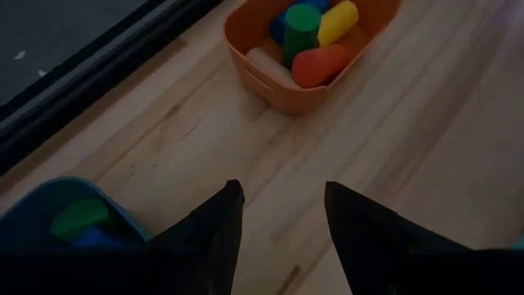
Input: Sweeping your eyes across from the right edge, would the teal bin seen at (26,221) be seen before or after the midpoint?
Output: after
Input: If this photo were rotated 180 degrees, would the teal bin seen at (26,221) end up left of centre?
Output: no
